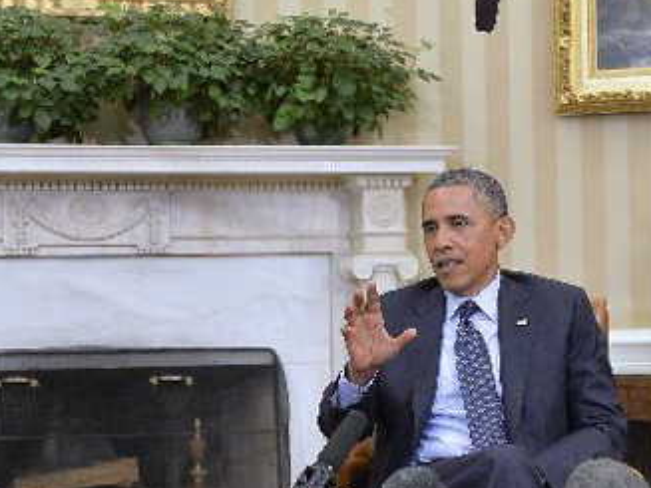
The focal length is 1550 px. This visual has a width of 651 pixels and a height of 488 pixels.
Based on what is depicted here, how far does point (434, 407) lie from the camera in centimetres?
369

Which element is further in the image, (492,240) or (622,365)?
(622,365)

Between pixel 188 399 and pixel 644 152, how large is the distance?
1.91 metres

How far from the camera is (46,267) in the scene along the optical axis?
5.39 metres

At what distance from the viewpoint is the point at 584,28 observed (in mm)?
5710

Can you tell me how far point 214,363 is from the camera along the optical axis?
214 inches

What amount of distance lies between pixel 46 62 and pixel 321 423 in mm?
2289

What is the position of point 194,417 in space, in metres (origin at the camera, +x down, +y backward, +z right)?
(0.61, -5.46, -0.47)

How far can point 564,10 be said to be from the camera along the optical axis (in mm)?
5697

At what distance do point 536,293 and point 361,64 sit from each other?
184 cm

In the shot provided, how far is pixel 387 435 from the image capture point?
364cm

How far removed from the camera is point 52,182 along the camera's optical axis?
17.5ft

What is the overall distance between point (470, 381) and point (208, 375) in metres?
1.99

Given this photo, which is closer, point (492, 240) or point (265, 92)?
point (492, 240)

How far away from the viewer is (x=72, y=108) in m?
5.23

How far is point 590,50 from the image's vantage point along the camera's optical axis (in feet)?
18.7

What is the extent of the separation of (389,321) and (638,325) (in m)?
2.15

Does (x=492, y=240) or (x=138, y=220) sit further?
(x=138, y=220)

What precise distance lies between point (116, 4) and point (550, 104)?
1.65 meters

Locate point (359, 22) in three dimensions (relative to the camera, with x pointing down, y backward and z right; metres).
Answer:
(-0.77, -5.45, 0.12)

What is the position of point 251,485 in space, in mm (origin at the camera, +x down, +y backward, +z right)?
(858, -5482, -263)
